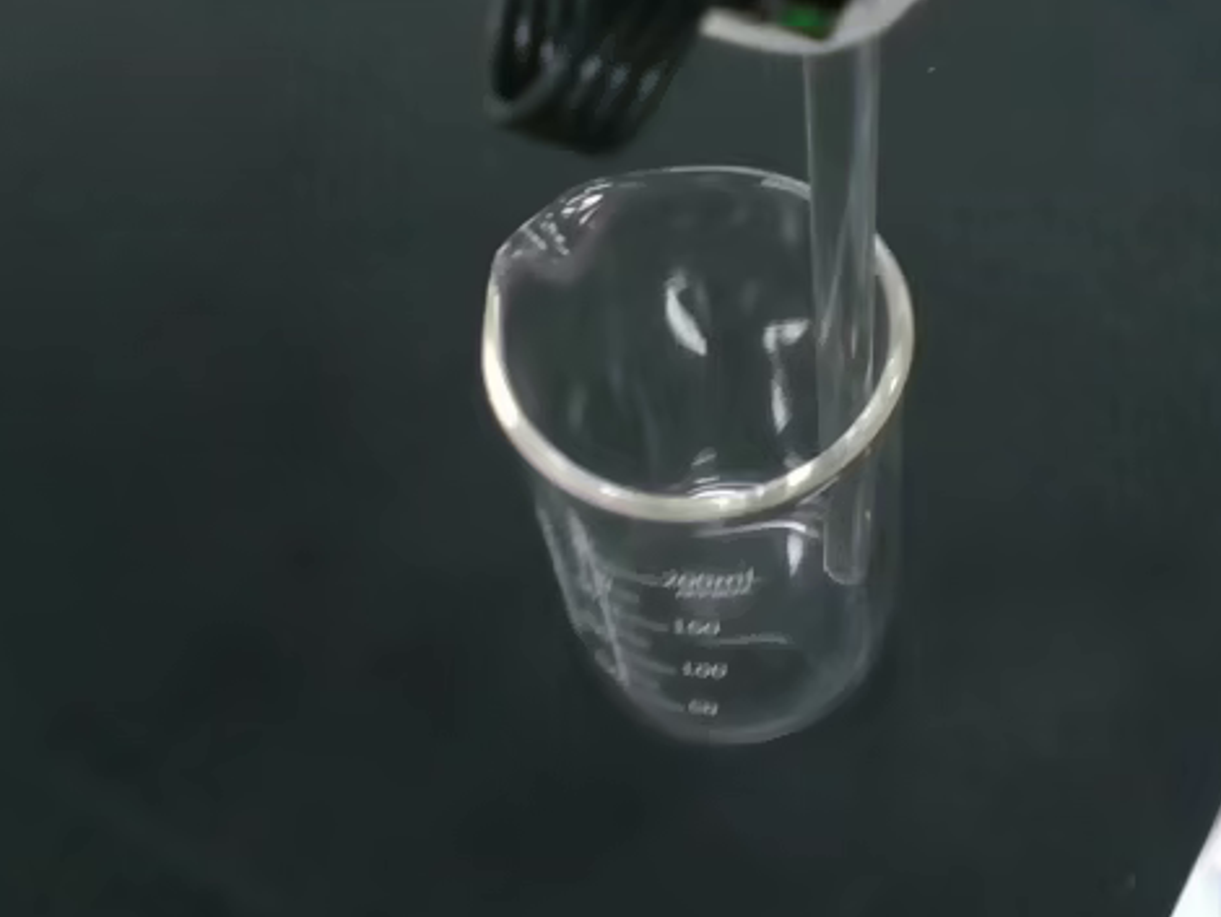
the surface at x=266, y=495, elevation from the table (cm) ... 0.0
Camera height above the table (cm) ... 29.8
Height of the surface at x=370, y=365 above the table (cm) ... 0.0
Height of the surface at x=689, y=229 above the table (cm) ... 8.8
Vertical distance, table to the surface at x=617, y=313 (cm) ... 7.3
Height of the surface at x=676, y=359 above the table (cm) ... 5.8
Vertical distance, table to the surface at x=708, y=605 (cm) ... 6.4
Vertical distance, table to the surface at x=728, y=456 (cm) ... 2.6
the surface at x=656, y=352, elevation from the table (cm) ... 6.0
